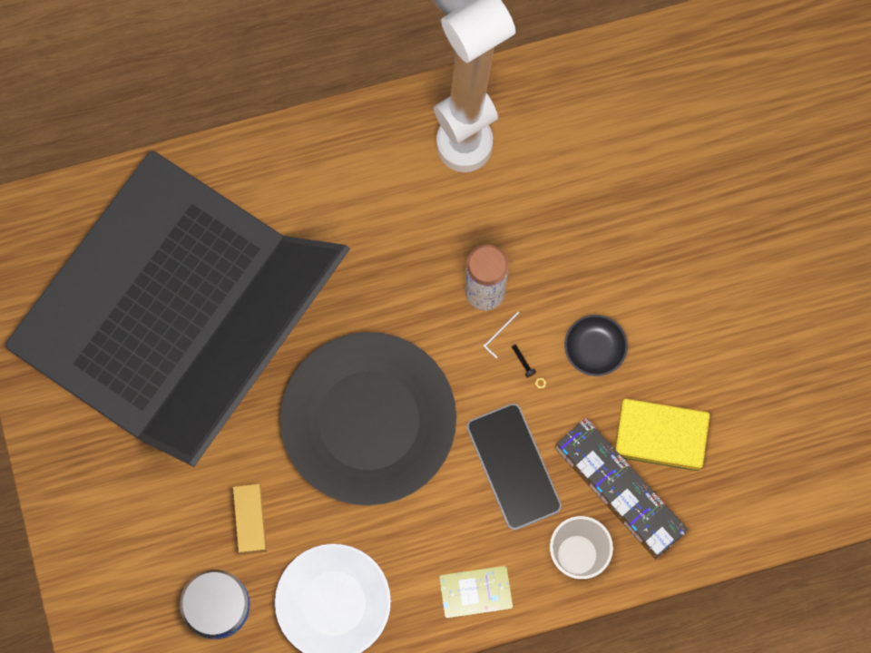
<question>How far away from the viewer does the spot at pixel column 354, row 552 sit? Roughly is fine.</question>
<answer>2.4m.</answer>
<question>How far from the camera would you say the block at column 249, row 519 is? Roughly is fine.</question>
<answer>2.4m.</answer>
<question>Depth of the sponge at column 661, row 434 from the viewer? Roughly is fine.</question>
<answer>2.4m.</answer>
